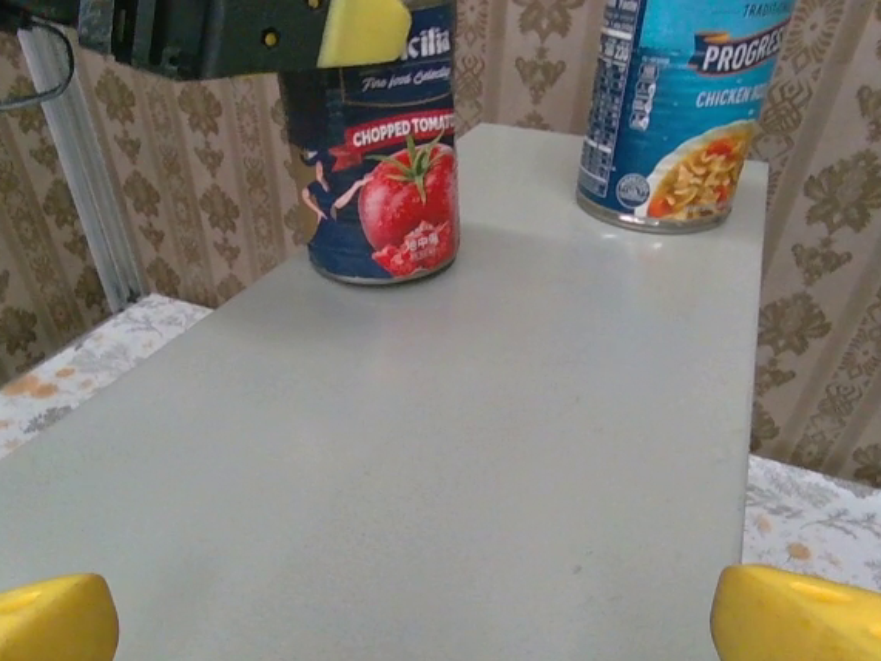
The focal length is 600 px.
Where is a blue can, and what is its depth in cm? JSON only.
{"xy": [685, 65], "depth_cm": 26.7}
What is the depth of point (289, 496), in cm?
17.3
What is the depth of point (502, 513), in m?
0.169
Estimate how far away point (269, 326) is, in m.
0.247
